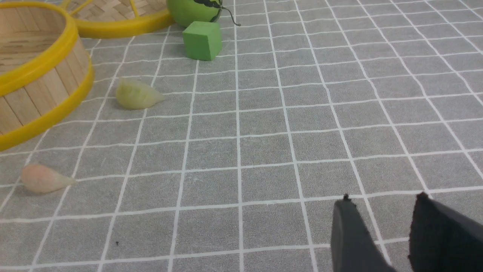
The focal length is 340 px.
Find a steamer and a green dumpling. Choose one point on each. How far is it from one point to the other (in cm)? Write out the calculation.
Steamer: at (41, 89), depth: about 33.2 cm
Green dumpling: at (138, 95), depth: about 35.4 cm
Offset in the image plane: about 8.6 cm
Depth offset = 35.4 - 33.2 = 2.2 cm
Total distance = sqrt(offset in the image plane^2 + depth offset^2) = sqrt(8.6^2 + 2.2^2) = 8.9 cm
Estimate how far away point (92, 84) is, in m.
0.401
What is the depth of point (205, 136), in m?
0.326
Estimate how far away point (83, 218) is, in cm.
26.6
